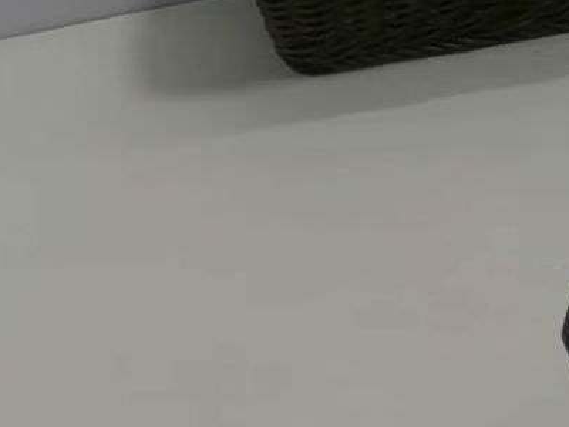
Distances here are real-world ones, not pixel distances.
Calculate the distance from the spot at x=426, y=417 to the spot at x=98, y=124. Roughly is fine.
0.27 meters
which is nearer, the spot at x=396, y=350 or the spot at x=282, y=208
The spot at x=396, y=350
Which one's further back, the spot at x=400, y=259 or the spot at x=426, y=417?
The spot at x=400, y=259
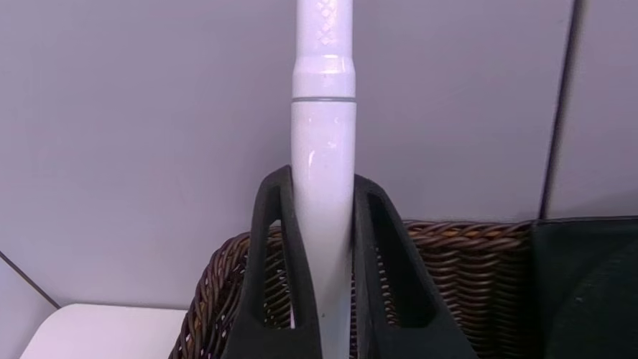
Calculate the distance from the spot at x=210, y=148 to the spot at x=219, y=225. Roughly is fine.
0.06 meters
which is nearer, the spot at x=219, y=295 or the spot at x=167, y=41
The spot at x=167, y=41
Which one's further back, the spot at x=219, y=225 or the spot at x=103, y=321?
The spot at x=103, y=321
